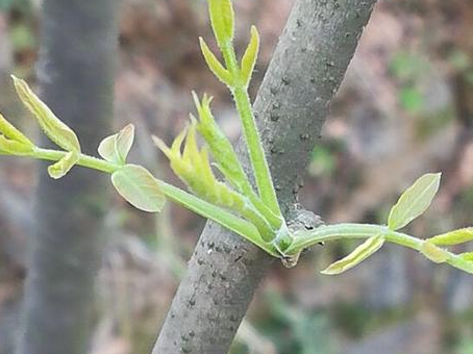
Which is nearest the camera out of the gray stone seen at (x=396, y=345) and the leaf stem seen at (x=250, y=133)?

the leaf stem

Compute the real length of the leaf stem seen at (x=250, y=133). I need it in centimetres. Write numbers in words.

four centimetres

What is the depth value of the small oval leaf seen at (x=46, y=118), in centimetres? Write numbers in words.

twenty-nine centimetres

